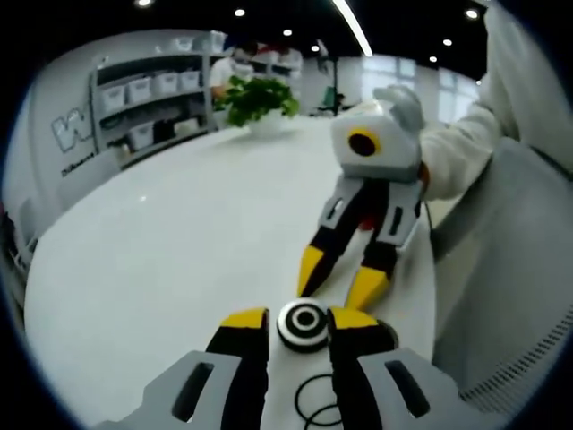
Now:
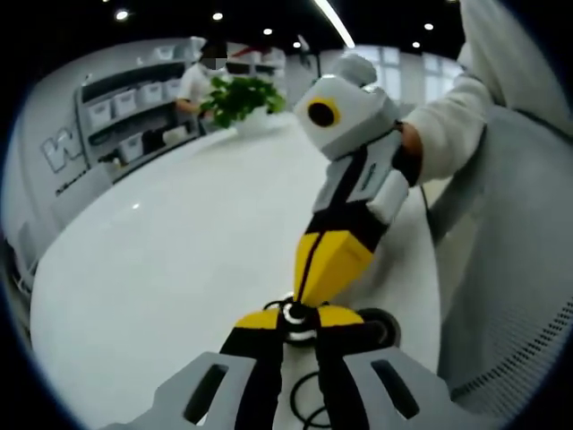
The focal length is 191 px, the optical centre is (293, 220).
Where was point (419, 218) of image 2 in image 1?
[423, 238]
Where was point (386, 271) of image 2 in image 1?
[388, 286]
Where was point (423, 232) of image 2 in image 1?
[426, 252]
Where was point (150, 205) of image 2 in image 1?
[160, 197]
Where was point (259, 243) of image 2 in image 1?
[270, 248]
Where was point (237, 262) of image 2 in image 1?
[248, 264]
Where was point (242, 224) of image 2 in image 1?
[253, 227]
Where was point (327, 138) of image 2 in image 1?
[347, 156]
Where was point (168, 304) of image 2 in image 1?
[176, 300]
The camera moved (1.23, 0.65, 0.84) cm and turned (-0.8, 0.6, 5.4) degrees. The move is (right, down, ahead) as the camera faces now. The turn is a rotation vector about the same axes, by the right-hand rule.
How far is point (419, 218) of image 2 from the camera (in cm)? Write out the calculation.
In image 1: (423, 238)
Lens distortion: too large to triangulate
Depth ~ 21.7 cm
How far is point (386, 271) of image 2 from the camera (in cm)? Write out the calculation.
In image 1: (388, 286)
Lens distortion: too large to triangulate
Depth ~ 16.1 cm
